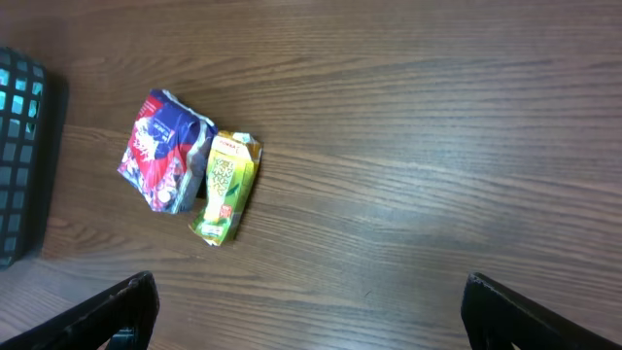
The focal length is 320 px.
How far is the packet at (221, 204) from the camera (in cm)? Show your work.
Real size: about 13.9 cm
Endpoints: (210, 244), (241, 134)
Size in pixels = sqrt((241 - 210)^2 + (244 - 134)^2) = 114 px
Depth = focal length * real size / size in pixels = 320 * 13.9 / 114 = 39.0 cm
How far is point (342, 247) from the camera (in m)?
0.363
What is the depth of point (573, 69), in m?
0.303
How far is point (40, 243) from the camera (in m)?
0.539
